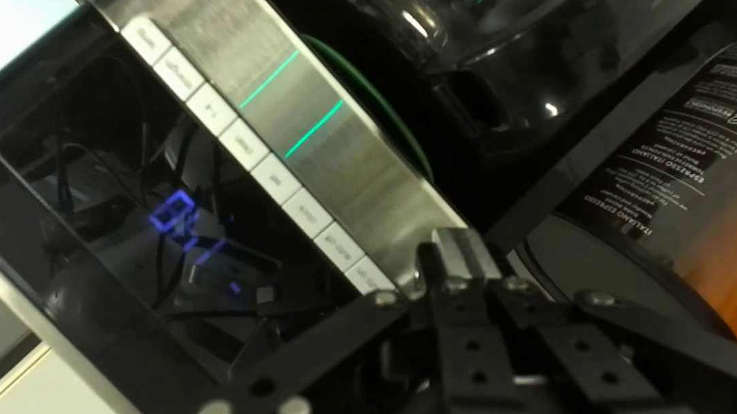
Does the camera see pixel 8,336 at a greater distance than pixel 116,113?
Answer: yes
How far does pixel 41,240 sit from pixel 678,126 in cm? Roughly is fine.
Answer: approximately 32 cm
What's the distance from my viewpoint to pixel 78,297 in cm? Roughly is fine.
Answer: approximately 17 cm
